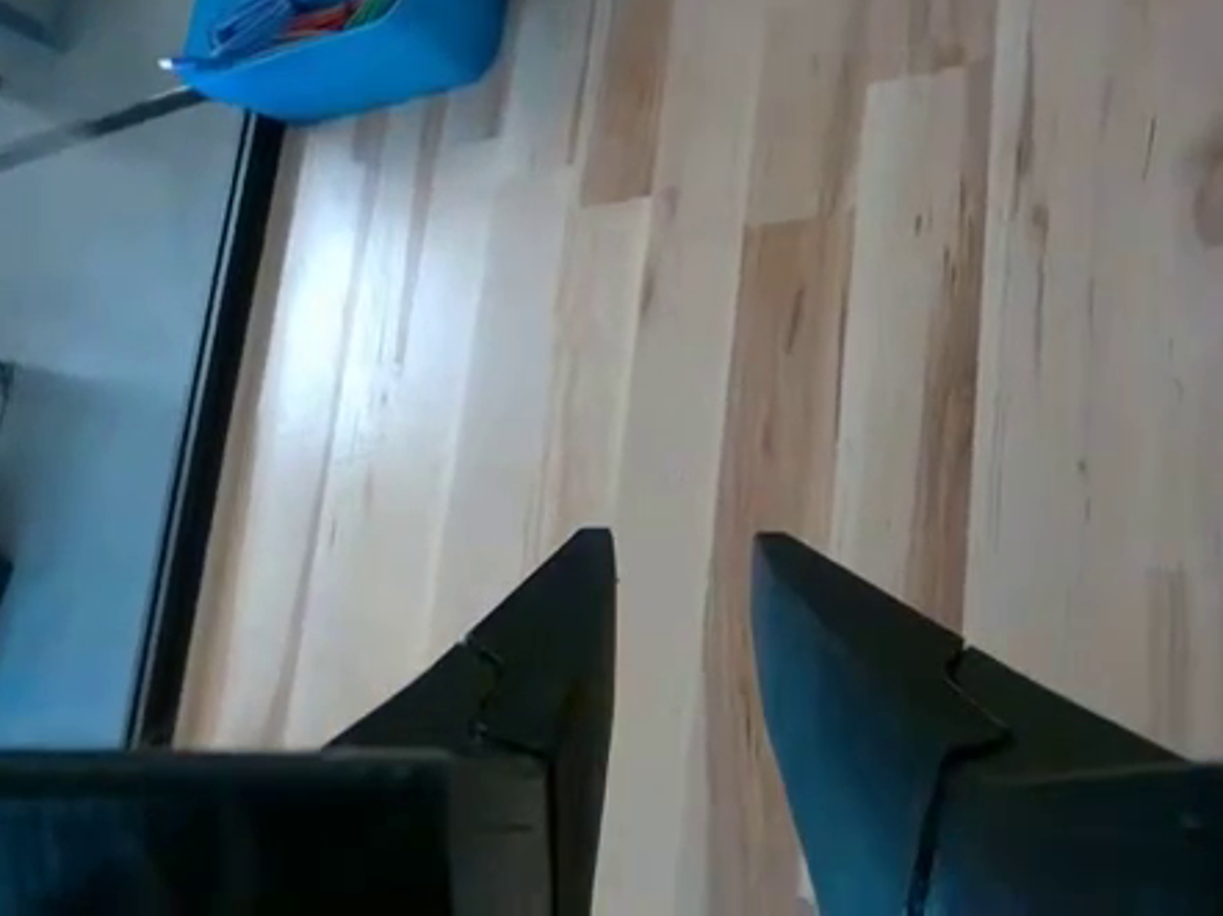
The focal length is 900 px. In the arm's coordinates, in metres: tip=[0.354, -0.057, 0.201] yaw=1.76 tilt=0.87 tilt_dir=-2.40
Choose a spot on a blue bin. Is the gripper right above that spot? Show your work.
Blue bin: at (416, 53)
Spot straight below the gripper: (985, 688)
Gap right in the picture ≈ -0.201 m
Gap up in the picture ≈ 0.298 m
Picture right, in the arm's axes = (cos(yaw), sin(yaw)) = (cos(1.76), sin(1.76)) = (-0.188, 0.982)
Picture up, in the arm's axes = (-sin(yaw), cos(yaw)) = (-0.982, -0.188)
Move = gap right * picture right + gap up * picture up = -0.201 * (-0.188, 0.982) + 0.298 * (-0.982, -0.188) = (-0.255, -0.253) m
Goal = tip + move = (0.354, -0.057) + (-0.255, -0.253) = (0.099, -0.310) m
Distance to move = sqrt((-0.255)^2 + (-0.253)^2) = 0.359 m
Lined up (within 0.02 m)? 0.359 >= 0.02, so no
